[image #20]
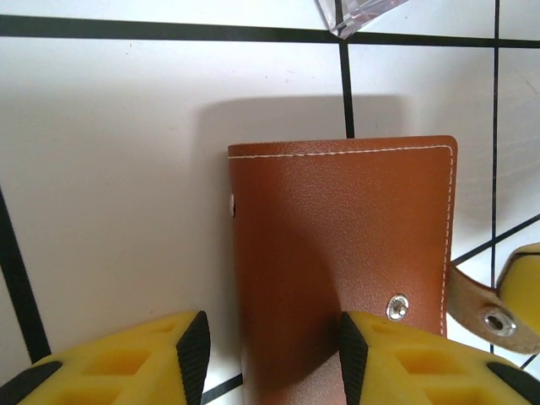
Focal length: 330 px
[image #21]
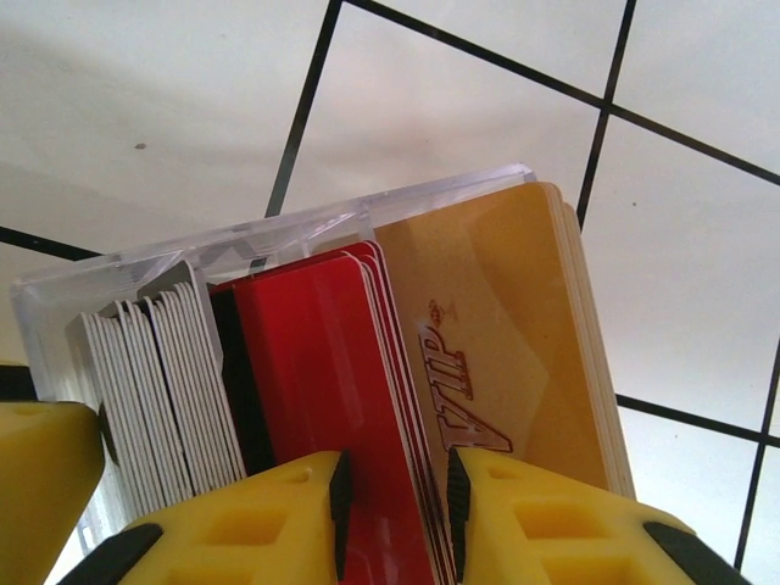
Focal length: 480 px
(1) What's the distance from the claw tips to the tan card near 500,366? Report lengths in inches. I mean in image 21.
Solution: 1.1 inches
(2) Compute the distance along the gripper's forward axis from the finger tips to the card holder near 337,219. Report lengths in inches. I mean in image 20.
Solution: 0.4 inches
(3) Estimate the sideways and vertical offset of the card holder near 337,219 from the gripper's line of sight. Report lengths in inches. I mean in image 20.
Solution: right: 0.7 inches and up: 1.1 inches
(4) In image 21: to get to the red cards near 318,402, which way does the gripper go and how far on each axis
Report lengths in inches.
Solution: left: 0.6 inches, up: 0.6 inches and forward: 0.1 inches
